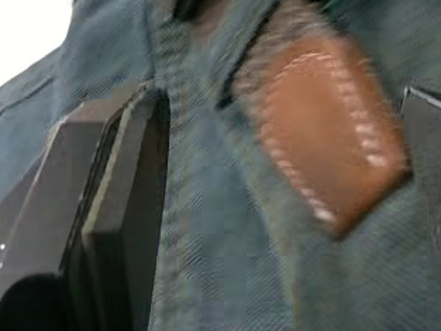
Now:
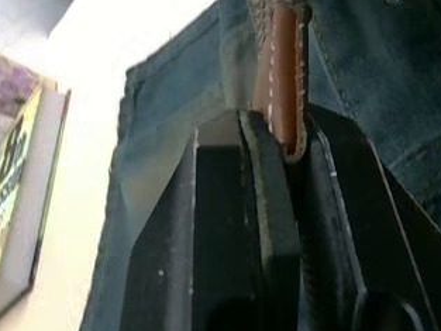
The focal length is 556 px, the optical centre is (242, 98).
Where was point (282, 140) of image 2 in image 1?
on the gripper
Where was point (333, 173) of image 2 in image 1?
on the gripper
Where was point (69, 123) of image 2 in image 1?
out of view
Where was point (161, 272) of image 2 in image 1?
on the gripper
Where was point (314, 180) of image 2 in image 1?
on the gripper
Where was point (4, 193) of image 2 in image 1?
out of view
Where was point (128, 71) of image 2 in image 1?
out of view
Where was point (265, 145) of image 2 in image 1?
on the gripper
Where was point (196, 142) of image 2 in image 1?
on the gripper
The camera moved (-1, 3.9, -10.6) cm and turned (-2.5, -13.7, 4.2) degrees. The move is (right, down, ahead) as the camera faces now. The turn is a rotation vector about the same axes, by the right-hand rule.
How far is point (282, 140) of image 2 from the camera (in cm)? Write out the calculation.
In image 1: it moves with the camera, so can't triangulate
Depth ≈ 7.8 cm
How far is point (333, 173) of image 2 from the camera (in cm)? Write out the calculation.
In image 1: it moves with the camera, so can't triangulate
Depth ≈ 7.0 cm
